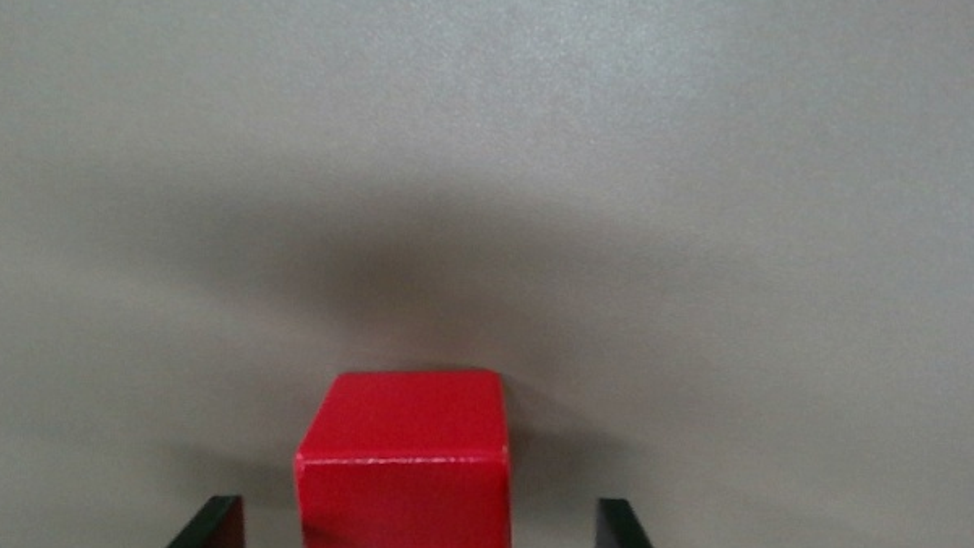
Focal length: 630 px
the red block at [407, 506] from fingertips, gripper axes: left: 0.1 inches, up: 0.5 inches, back: 0.8 inches
